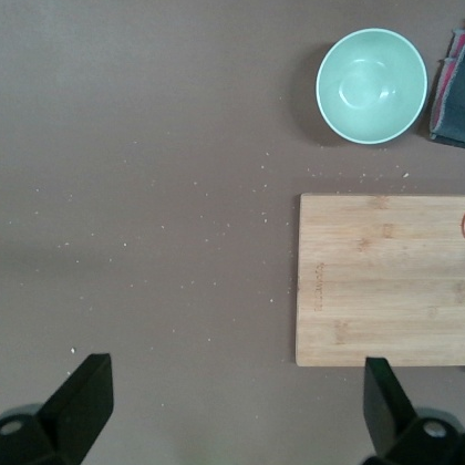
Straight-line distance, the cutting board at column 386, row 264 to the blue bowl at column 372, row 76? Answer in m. 0.231
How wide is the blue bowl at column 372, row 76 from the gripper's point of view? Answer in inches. 4.6
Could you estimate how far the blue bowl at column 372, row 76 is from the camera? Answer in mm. 490
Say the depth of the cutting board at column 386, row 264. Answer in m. 0.546
